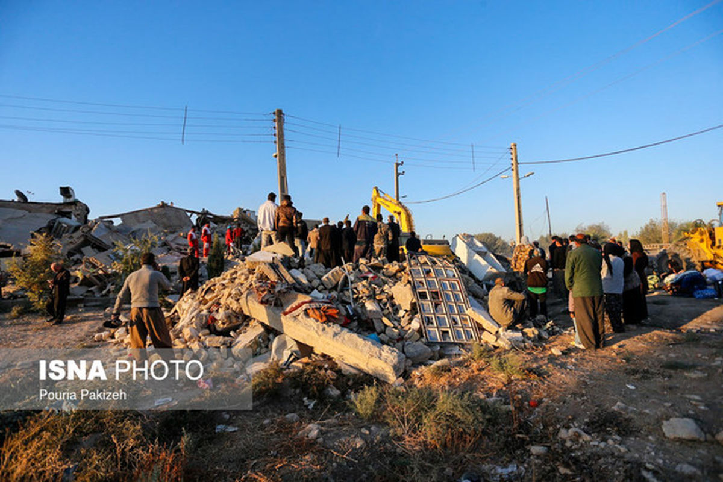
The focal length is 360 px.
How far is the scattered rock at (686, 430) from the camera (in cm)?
305.3
